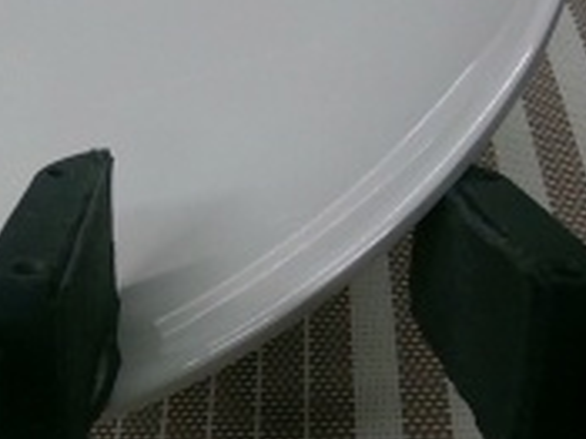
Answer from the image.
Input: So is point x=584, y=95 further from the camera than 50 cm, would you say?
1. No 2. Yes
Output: 1
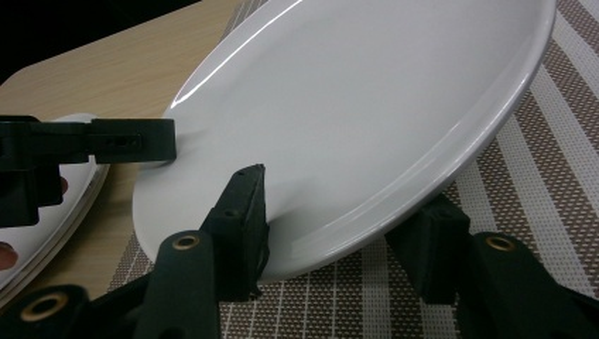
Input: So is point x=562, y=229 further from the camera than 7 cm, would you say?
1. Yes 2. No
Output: 1
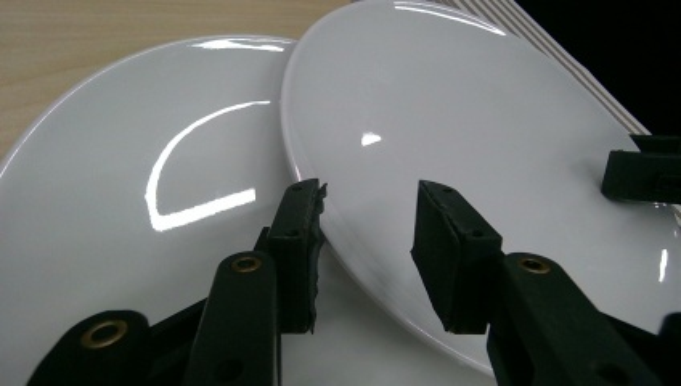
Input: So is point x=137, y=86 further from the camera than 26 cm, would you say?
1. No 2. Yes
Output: 1
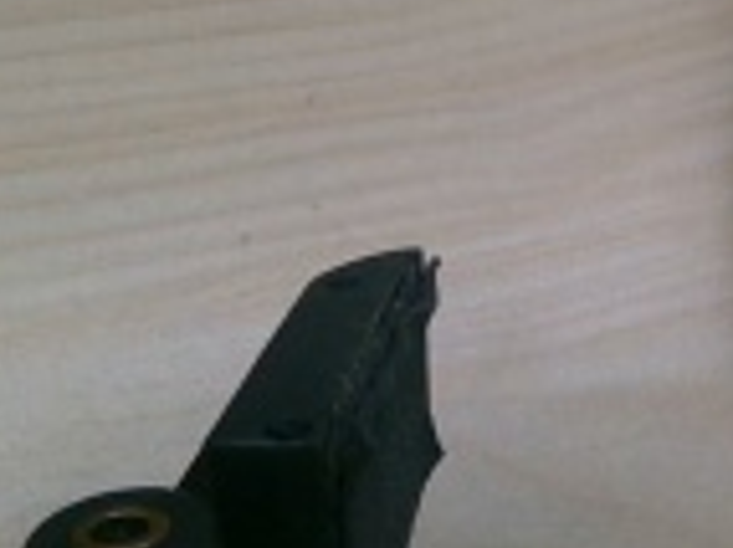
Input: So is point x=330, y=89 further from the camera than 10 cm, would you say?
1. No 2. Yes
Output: 2
